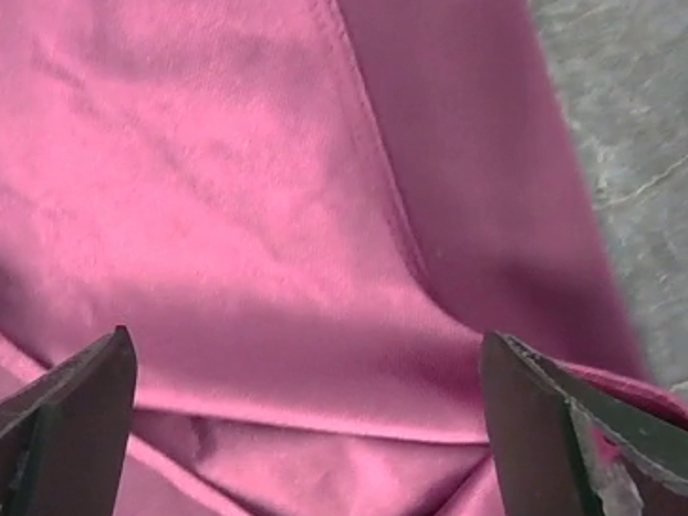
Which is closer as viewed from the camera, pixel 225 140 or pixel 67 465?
pixel 67 465

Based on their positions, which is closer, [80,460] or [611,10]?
[80,460]

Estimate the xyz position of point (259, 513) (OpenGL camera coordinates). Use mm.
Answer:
(-30, -90, -261)

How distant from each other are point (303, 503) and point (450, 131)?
0.450 ft

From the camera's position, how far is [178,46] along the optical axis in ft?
0.72

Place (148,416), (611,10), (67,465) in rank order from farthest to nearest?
(148,416) → (611,10) → (67,465)

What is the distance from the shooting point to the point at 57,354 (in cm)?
25.3

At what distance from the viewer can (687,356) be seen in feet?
0.75

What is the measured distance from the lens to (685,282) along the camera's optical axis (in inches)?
8.81

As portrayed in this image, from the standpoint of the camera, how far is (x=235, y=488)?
26.0 cm

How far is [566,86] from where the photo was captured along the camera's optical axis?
212mm

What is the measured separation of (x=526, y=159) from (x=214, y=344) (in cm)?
11.6

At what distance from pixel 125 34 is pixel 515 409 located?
164 millimetres

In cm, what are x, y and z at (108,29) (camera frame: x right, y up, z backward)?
(-7.2, 7.0, -22.1)

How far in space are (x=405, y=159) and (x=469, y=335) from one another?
0.06m

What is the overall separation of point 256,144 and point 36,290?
0.303 feet

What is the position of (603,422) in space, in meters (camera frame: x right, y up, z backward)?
(0.034, -0.021, -0.098)

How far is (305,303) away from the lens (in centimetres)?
23.8

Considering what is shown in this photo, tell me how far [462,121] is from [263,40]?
63mm

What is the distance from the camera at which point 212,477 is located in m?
0.26

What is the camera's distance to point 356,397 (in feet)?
0.80

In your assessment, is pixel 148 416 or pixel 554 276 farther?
pixel 148 416

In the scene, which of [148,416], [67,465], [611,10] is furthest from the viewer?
[148,416]
